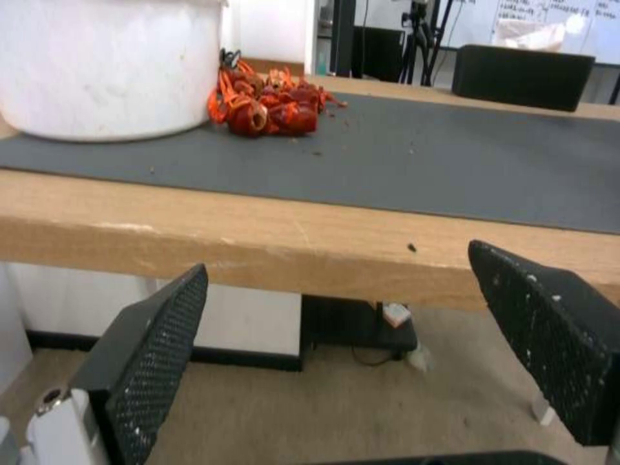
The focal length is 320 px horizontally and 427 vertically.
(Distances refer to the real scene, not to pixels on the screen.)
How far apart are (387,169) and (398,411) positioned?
0.919 meters

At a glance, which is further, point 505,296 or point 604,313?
point 505,296

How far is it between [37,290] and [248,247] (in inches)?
49.74

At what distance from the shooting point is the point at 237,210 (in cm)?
19.3

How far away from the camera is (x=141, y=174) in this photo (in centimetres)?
21.9

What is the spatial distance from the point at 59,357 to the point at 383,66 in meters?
2.508

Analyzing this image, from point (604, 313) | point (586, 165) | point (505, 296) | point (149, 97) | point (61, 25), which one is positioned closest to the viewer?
point (604, 313)

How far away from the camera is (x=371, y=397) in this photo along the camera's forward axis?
41.52 inches

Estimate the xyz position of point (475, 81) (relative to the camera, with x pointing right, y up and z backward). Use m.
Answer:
(0.355, 0.250, -0.654)

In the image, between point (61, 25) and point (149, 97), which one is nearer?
point (61, 25)

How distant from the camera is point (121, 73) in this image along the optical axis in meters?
0.238

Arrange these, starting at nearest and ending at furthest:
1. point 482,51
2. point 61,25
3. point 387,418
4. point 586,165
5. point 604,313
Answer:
point 604,313, point 61,25, point 586,165, point 482,51, point 387,418

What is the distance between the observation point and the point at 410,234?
0.614ft

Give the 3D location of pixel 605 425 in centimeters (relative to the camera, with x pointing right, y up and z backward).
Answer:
(6.5, -3.1, -6.8)

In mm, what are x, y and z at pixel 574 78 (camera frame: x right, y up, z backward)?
(529, 239, -609)

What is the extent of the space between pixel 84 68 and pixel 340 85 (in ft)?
1.707

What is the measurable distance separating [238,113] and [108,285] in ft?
3.246

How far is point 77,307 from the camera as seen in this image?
107.9cm

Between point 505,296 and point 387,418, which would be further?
point 387,418

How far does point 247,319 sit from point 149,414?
998 millimetres

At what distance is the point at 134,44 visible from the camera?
0.767ft

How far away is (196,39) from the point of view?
0.271 m

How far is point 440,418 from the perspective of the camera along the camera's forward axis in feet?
3.325
